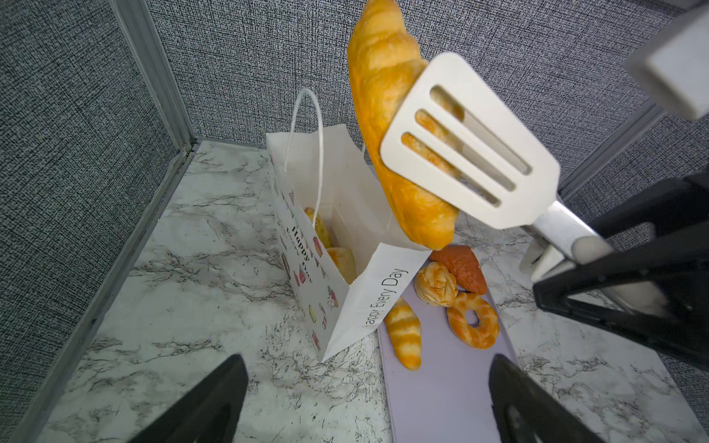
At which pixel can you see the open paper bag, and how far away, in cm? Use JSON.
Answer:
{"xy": [383, 296], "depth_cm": 33.3}

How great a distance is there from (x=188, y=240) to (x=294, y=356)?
30.2 centimetres

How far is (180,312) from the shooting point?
0.416 m

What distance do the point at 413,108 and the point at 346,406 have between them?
1.387 feet

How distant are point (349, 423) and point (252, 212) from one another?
426mm

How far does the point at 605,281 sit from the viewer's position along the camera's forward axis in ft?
0.398

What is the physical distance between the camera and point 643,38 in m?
0.544

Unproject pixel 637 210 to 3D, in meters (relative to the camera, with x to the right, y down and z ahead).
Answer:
(0.149, -0.009, 0.135)

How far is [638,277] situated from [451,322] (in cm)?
41.1

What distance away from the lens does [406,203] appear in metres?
0.142

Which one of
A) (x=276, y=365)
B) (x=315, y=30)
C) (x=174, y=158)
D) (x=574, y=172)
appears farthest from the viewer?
(x=574, y=172)

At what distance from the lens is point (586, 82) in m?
0.615

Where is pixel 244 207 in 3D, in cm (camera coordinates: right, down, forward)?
(-27.2, -4.0, 55.6)

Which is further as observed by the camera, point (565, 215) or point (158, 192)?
point (158, 192)

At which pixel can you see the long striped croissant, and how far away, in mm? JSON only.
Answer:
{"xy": [383, 115], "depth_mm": 125}

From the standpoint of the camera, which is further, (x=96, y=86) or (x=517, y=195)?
(x=96, y=86)

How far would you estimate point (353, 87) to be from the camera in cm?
13.7

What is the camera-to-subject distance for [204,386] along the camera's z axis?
74mm

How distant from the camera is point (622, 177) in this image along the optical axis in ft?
2.336
